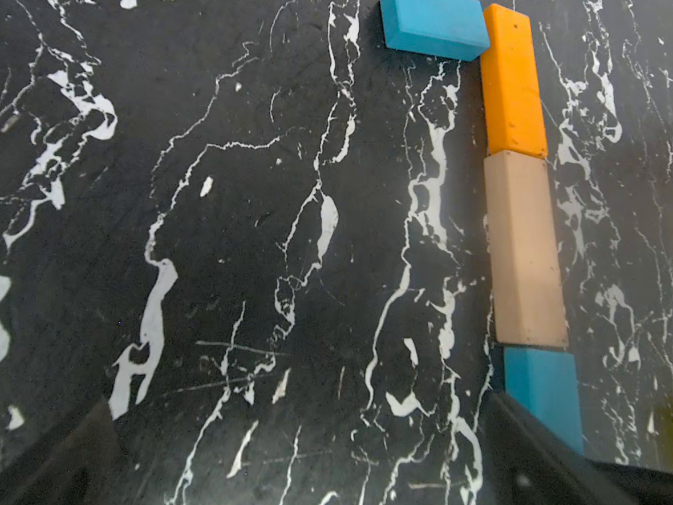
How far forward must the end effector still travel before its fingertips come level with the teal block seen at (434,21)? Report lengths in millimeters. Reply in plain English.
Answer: Projected onto the approach axis, the distance from the fingertips to the teal block seen at (434,21) comes to 160 mm.
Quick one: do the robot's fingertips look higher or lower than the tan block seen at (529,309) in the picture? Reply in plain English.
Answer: In the picture, the robot's fingertips appear lower than the tan block seen at (529,309).
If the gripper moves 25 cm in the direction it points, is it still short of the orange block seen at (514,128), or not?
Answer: Nope
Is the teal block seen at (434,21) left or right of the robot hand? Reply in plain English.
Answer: The teal block seen at (434,21) lies to the gripper's right.
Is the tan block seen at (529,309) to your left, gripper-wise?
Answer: Nope
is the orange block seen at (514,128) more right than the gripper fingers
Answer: Yep
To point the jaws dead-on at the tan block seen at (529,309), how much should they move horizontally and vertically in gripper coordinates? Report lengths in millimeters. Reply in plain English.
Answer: In the end effector's frame, pointing the fingers straight at the tan block seen at (529,309) calls for a shift of 107 mm to the right and 36 mm down.
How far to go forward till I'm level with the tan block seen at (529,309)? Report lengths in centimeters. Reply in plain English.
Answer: In the pointing direction, the distance still to close between the jaws and the tan block seen at (529,309) is 7.5 cm.
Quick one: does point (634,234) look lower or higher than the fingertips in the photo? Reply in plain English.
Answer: Point (634,234) is higher in the photo.
